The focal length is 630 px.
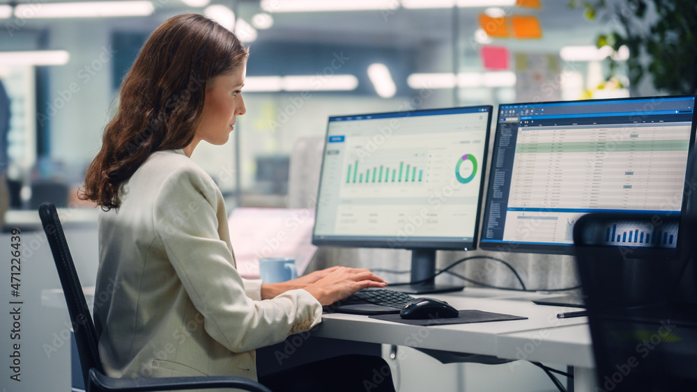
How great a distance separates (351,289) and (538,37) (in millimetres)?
3021

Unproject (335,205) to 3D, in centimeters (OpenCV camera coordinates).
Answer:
(-3, 2, 156)

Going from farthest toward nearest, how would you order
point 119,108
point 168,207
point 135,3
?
point 135,3
point 119,108
point 168,207

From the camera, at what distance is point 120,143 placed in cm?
103

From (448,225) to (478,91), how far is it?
2571 mm

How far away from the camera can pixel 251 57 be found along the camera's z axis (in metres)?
3.90

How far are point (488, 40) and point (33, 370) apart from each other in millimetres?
3127

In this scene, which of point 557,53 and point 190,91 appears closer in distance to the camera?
point 190,91

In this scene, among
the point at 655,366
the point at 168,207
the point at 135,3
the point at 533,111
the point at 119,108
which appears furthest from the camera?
the point at 135,3

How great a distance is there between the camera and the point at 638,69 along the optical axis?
10.2ft

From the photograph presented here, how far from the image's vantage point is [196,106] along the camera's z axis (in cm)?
104

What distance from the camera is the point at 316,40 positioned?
3977 mm

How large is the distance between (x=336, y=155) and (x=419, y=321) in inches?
26.4

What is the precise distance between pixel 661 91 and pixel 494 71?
37.2 inches

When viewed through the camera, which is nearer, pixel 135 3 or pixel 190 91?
pixel 190 91

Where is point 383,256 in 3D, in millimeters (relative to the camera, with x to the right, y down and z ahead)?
(94, 161, 1679)

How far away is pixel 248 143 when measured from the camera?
3777mm

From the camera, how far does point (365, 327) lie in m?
1.04

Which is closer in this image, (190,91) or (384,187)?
(190,91)

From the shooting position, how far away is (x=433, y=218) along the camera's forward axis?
4.67 ft

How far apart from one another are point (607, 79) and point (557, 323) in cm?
259

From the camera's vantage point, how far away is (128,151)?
3.35 feet

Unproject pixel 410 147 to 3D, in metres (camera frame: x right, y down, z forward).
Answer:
(0.15, -0.11, 1.48)
